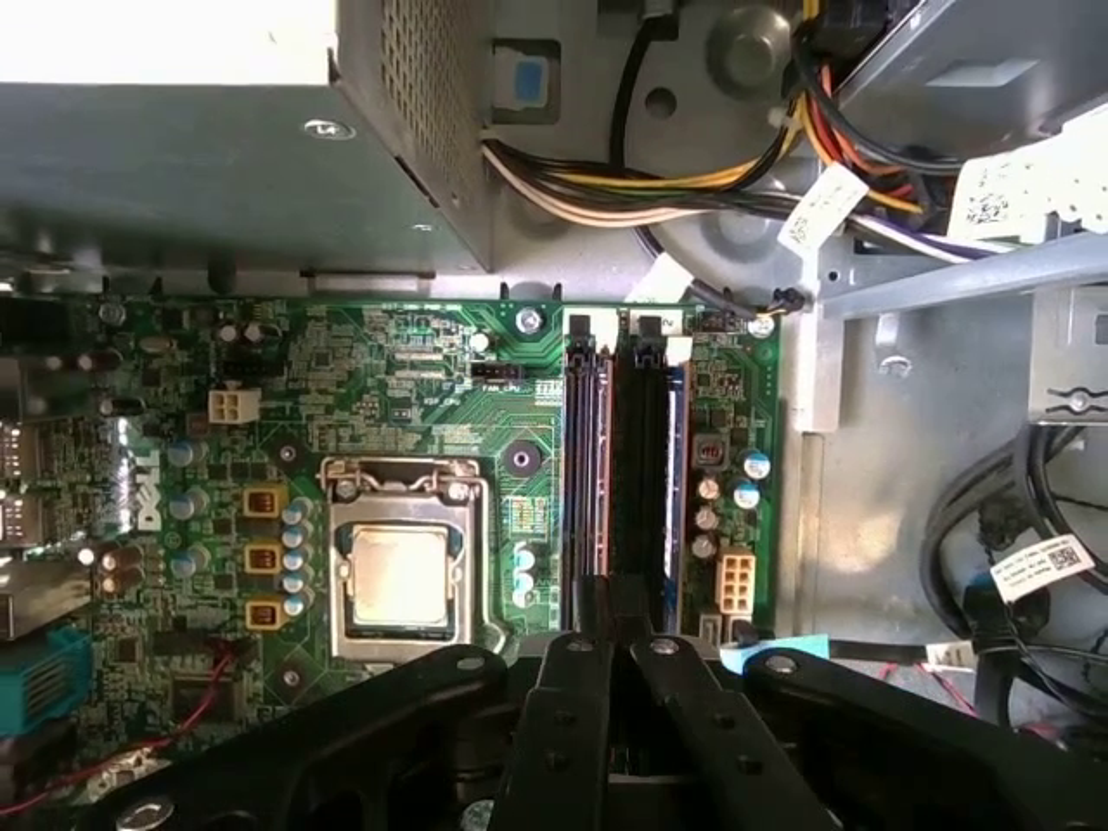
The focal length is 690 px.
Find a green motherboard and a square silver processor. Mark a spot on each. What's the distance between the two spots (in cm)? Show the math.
Green motherboard: at (329, 485), depth ≈ 21.7 cm
Square silver processor: at (399, 587), depth ≈ 21.7 cm
Difference in the image plane ≈ 3.9 cm
Depth difference = 21.7 − 21.7 = 0.0 cm
Distance = √(difference in the image plane² + depth difference²) = √(3.9² + 0.0²) = 3.9 cm
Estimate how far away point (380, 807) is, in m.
0.095
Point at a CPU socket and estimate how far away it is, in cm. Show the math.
Pixel: (409, 518)
Edge pixels: (331, 560), (483, 560)
Span in pixels = 483 − 331 = 152 px
Real span ≈ 4.8 cm
Depth = focal length × real span / span in pixels = 690 × 4.8 / 152 = 21.8 cm
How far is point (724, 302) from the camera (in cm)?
20.9
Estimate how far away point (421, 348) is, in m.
0.216
